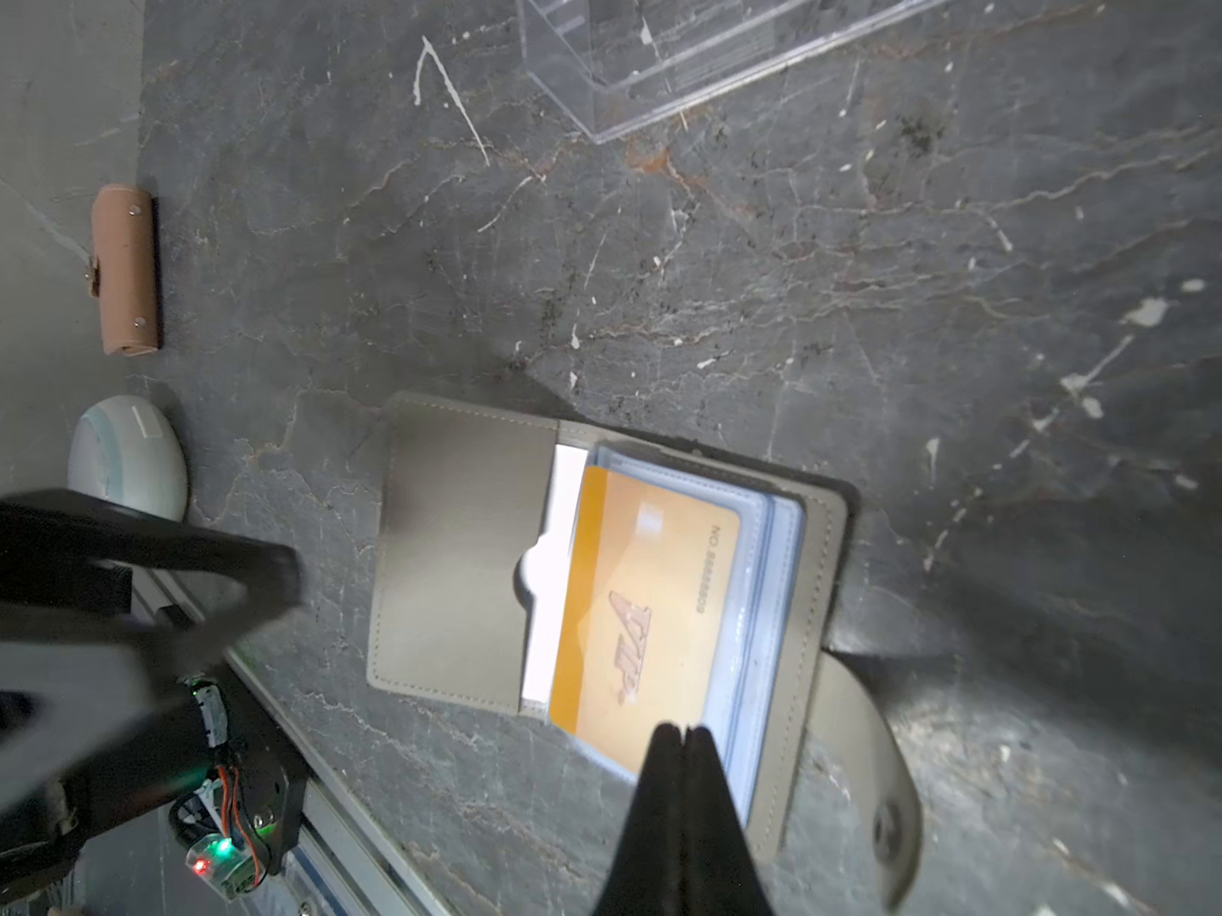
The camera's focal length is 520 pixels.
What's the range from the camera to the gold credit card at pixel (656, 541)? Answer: About 15.7 centimetres
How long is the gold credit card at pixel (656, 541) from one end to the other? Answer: About 8.5 centimetres
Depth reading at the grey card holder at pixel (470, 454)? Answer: About 18.5 centimetres
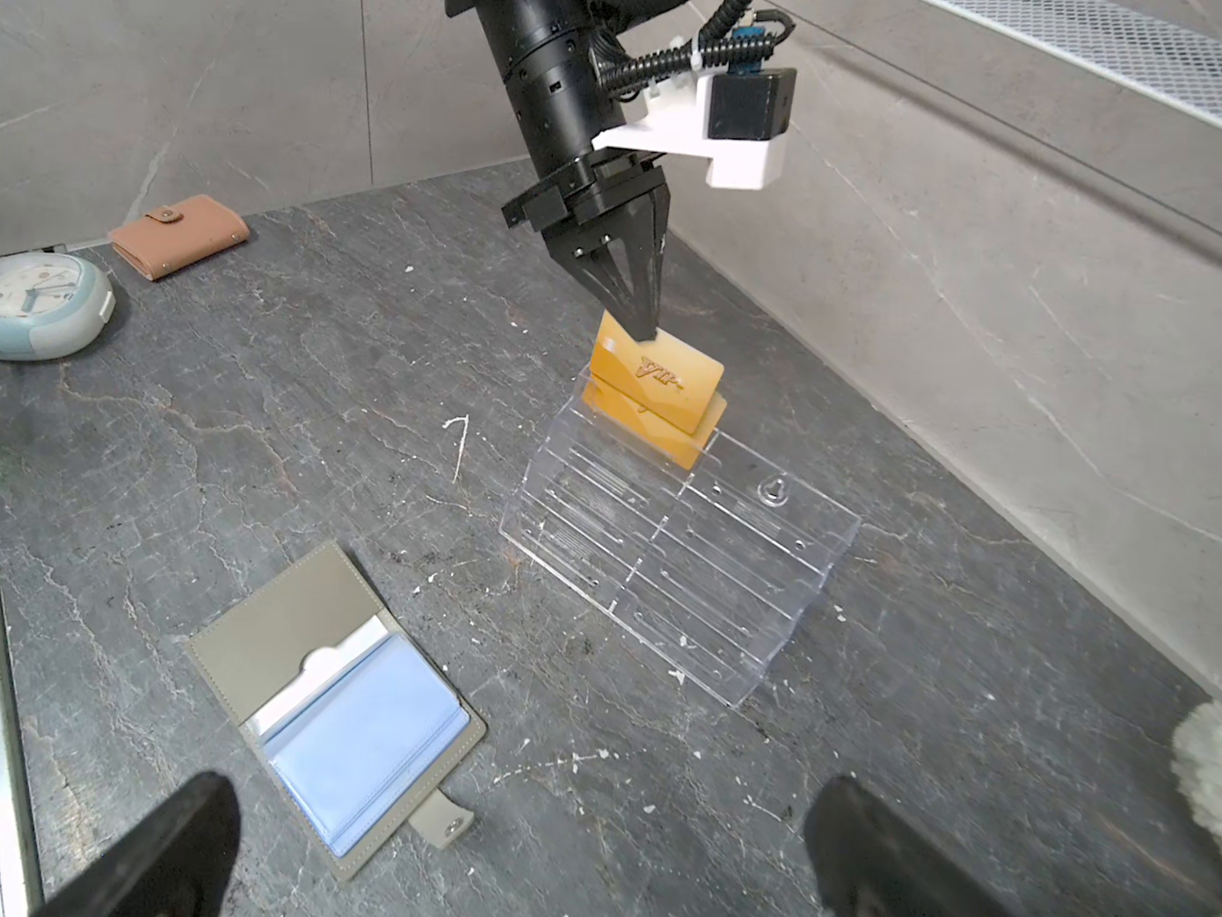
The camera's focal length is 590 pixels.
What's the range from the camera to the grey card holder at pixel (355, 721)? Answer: About 34.6 centimetres
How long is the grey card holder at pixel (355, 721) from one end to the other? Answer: About 18.2 centimetres
